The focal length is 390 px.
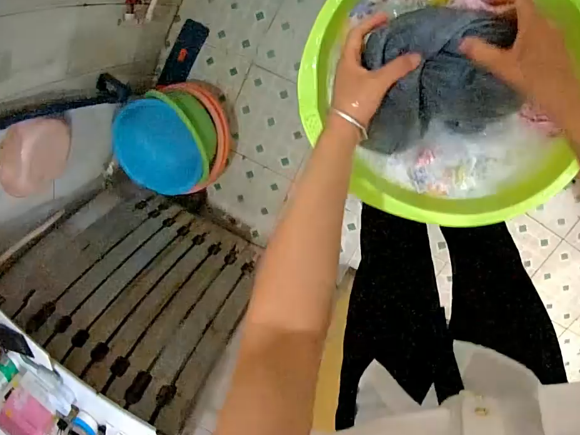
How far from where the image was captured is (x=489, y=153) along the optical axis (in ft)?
1.81

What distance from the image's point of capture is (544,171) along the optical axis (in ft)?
1.76

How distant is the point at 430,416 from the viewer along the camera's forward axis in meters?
0.23

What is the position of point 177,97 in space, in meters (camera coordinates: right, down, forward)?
(-0.366, -0.367, 1.115)

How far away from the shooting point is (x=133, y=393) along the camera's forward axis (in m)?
0.70

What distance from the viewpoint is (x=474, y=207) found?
0.58 meters

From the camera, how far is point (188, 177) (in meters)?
1.18

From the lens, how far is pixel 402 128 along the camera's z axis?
0.48 metres

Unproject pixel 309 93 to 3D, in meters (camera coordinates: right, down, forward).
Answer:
(0.020, -0.182, 0.552)

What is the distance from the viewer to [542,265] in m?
1.12

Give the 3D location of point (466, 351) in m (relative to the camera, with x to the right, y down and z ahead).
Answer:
(0.194, 0.152, 0.380)

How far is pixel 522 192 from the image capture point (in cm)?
55.5
